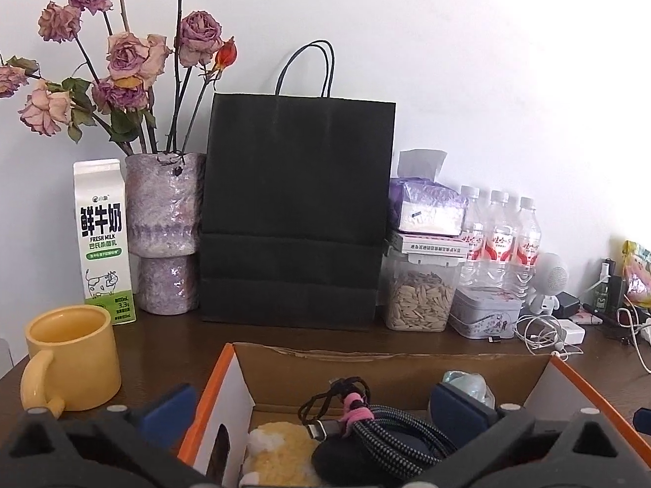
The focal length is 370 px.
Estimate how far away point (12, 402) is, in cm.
28.0
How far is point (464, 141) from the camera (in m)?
0.56
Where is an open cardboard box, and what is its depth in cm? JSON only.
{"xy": [366, 360], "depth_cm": 32.2}
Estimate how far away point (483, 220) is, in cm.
58.2
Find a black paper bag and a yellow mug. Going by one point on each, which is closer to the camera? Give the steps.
Black paper bag: pixel (297, 203), depth ≈ 48.7 cm
Yellow mug: pixel (70, 355), depth ≈ 27.6 cm
Compare the depths: 27.6 < 48.7
Closer to the camera: yellow mug
